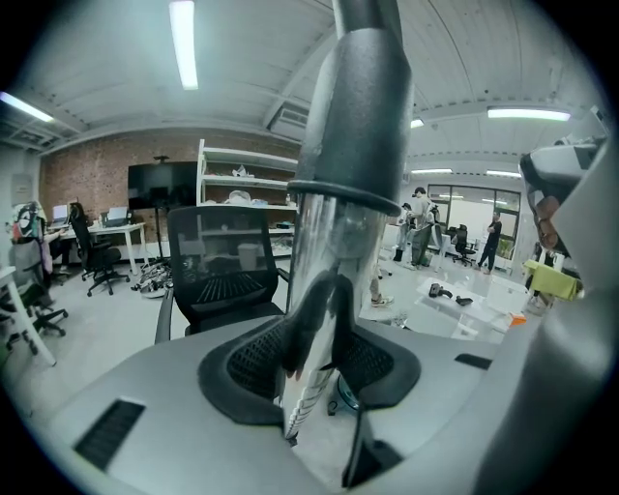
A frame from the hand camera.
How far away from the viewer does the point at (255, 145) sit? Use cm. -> 273.1 cm or so.
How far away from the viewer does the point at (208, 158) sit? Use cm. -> 215.5 cm or so.
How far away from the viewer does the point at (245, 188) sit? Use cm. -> 282.1 cm or so.
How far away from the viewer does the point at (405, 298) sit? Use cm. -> 179.5 cm or so.
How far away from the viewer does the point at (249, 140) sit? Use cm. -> 263.5 cm or so.
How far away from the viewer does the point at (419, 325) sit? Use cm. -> 102.4 cm or so.
